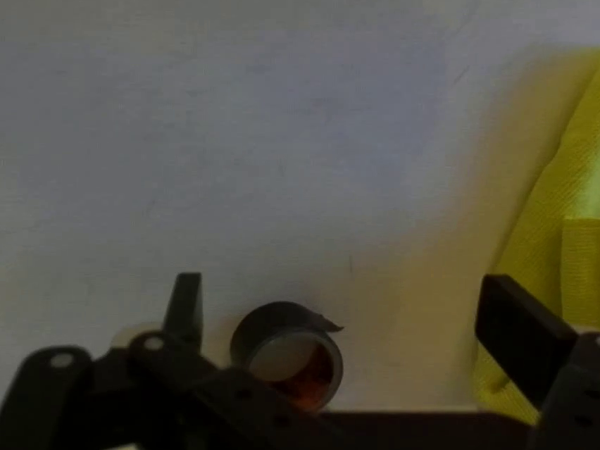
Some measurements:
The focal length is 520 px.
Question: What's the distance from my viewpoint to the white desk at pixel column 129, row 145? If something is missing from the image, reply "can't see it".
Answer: about 20.9cm

